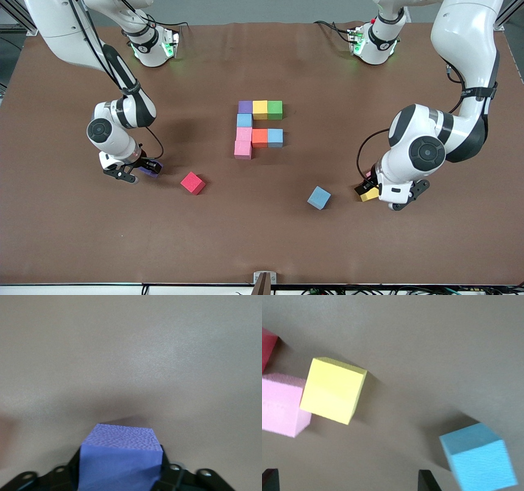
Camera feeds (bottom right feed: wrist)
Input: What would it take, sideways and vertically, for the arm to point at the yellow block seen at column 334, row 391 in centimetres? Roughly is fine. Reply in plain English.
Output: Just 2 cm to the left and 6 cm up.
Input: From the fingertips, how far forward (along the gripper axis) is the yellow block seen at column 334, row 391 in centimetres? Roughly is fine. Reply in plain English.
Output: The yellow block seen at column 334, row 391: 11 cm.
